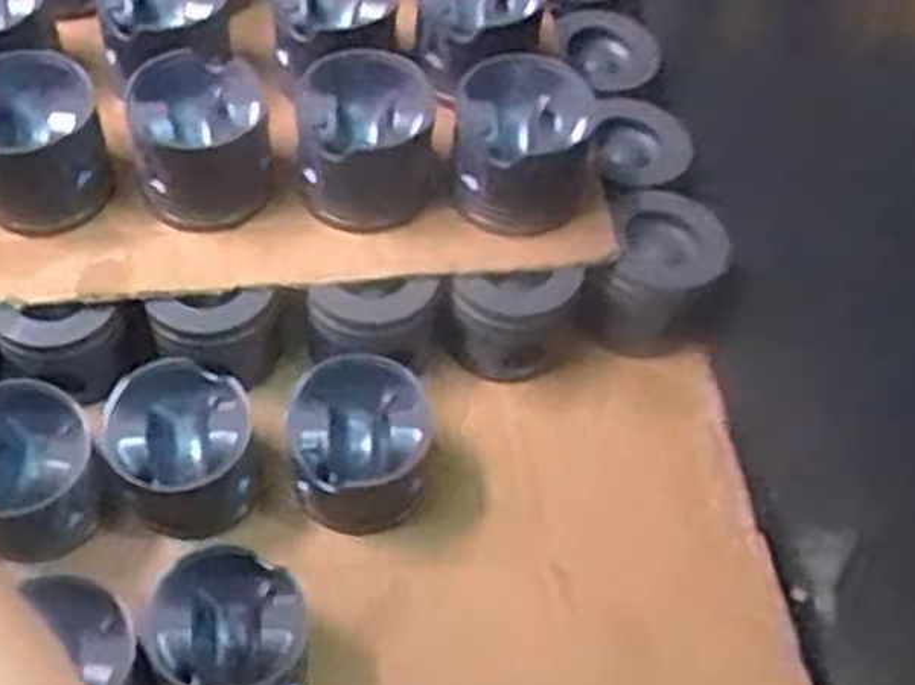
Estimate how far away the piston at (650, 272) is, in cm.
74.8
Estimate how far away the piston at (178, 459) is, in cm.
69.0
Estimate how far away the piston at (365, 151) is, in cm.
72.1
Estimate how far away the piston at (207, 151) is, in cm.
72.6
